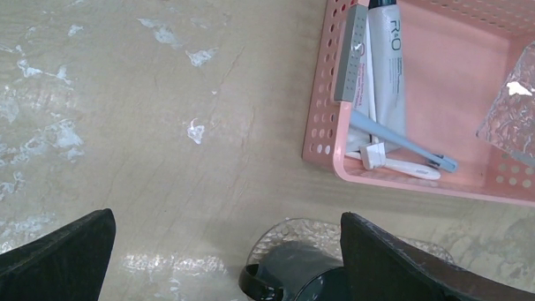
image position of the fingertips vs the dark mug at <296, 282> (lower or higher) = Higher.
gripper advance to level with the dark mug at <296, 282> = 5.2 centimeters.
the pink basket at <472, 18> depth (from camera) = 43.6 centimeters.
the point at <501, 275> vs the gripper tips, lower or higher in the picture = Lower.
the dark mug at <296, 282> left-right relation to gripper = Right.
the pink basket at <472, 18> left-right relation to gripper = Right.
